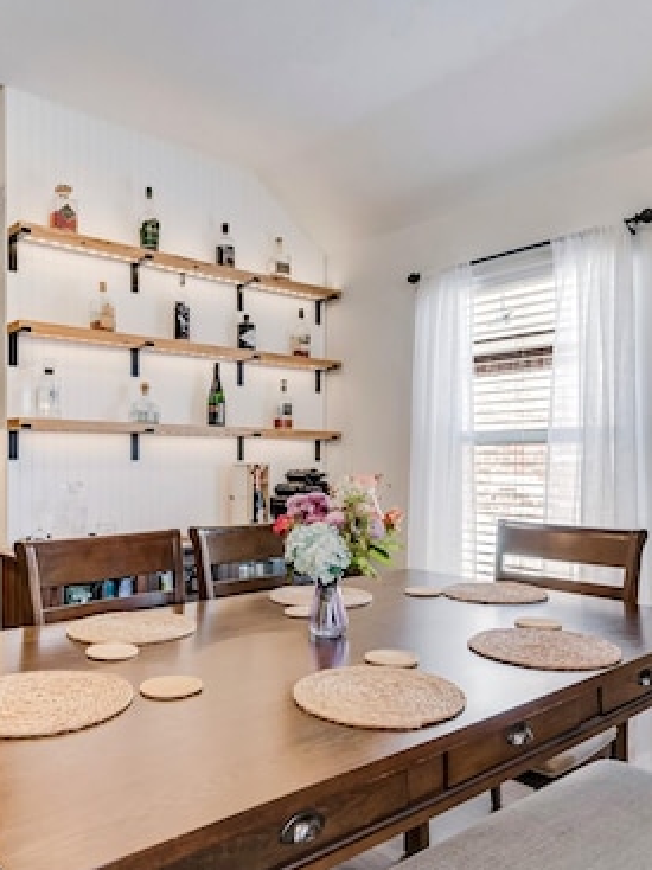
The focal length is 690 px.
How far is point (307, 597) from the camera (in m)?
2.02
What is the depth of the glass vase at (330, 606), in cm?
159.8
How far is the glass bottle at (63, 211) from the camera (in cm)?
299.8
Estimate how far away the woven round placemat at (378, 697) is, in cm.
118.2
